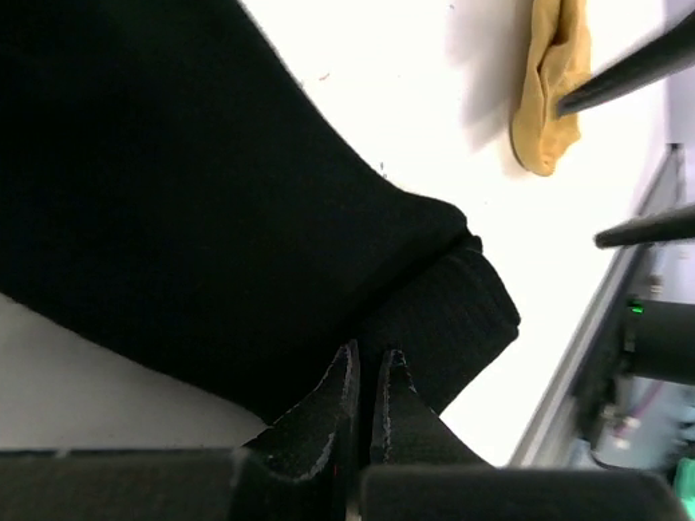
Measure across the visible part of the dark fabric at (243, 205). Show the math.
Real size ≈ 9.4 cm
Edges: (243, 11), (243, 405)
Apparent size = 405 − 11 = 394 px
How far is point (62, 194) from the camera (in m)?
0.096
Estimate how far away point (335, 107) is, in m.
0.156
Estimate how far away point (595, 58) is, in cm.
34.2
